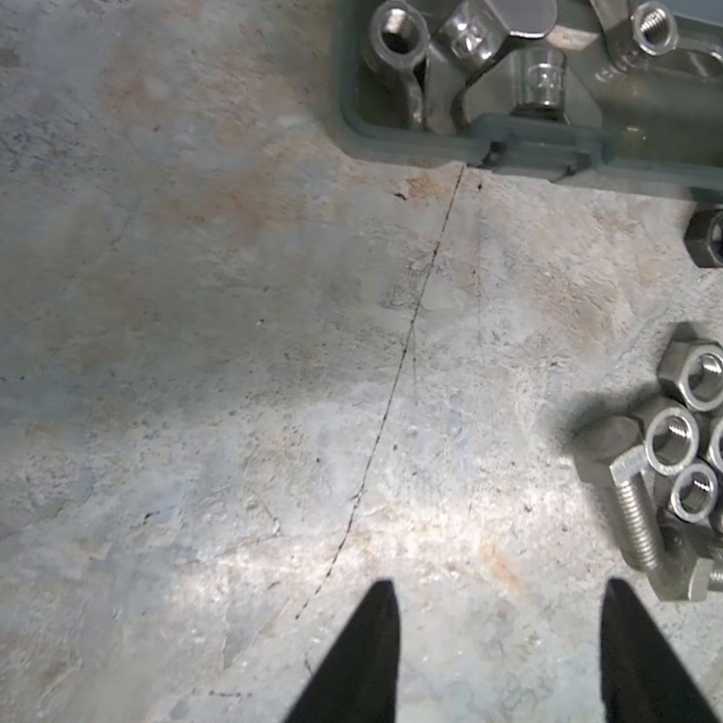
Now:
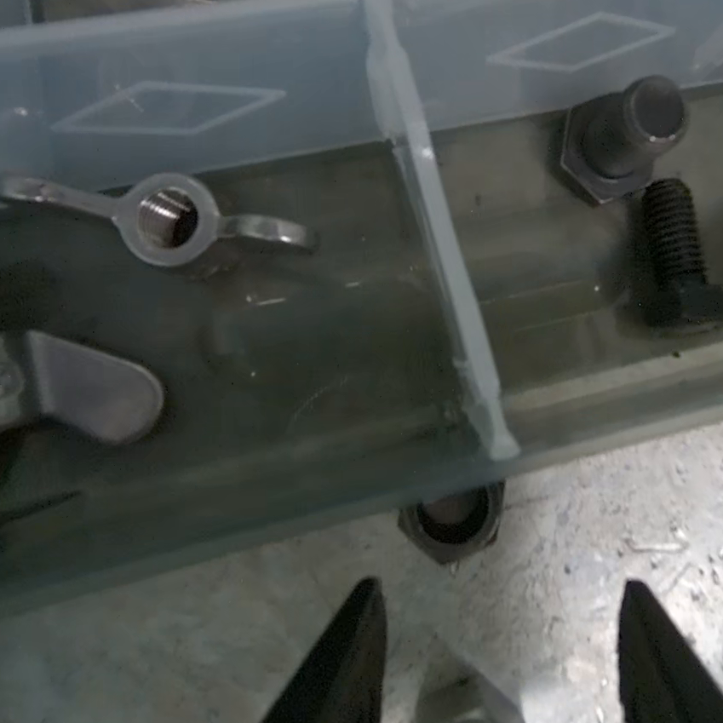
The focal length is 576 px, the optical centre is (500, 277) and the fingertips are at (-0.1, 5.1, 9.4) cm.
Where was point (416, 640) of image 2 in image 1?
[674, 311]
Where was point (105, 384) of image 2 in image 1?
[583, 103]
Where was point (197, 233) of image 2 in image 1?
[667, 41]
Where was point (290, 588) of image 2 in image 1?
[624, 261]
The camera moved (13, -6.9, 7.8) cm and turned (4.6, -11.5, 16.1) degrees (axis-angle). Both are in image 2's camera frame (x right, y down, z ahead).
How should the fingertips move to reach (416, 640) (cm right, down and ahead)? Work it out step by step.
Same point in image 1: (674, 311)
Lens distortion: small
Without the rotation = (674, 311) rotated by (-4.6, 11.5, -16.1) degrees = (820, 291)
Parallax in x = 820 - 416 = 404 px
Pixels from centre = 820 - 500 = 320 px
Depth = (focal length * move right - pixels from centre * move ahead) / parallax = (576 * 13 - 320 * 7.8) / 404 = (7488 - 2496) / 404 = 4992 / 404 = 12.4 cm
Right of the camera ≈ -1.8 cm
Down from the camera ≈ 7.3 cm
Offset = (right, down, depth) - fingertips = (-1.8, 7.3, 12.4) - (-0.1, 5.1, 9.4) = (-1.7, 2.2, 3.0) cm
Would closing now pinch that exact spot? no
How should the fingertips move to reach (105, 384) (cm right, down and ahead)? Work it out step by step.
Same point in image 1: (583, 103)
Lens distortion: small
Without the rotation = (583, 103) rotated by (-4.6, 11.5, -16.1) degrees = (654, 113)
Parallax in x = 654 - 105 = 549 px
Pixels from centre = 654 - 500 = 154 px
Depth = (focal length * move right - pixels from centre * move ahead) / parallax = (576 * 13 - 154 * 7.8) / 549 = (7488 - 1201.2) / 549 = 6286.8 / 549 = 11.5 cm
Right of the camera = (x - centre x) * depth / focal length = (105 - 500) * 11.5 / 576 = -7.9 cm
Down from the camera = (y - centre y) * depth / focal length = (384 - 277) * 11.5 / 576 = 2.1 cm
Offset = (right, down, depth) - fingertips = (-7.9, 2.1, 11.5) - (-0.1, 5.1, 9.4) = (-7.8, -3.0, 2.1) cm
Would closing now pinch that exact spot? no
